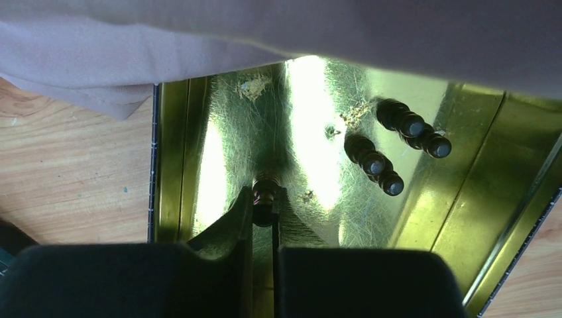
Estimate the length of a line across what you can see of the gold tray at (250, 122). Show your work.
Real size ≈ 16.8 cm
Opposite edges: (154, 141), (544, 214)
Apparent size = √((544 − 154)² + (214 − 141)²) = 397 px
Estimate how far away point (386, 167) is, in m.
0.154
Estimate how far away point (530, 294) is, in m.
0.219
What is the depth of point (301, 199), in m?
0.179
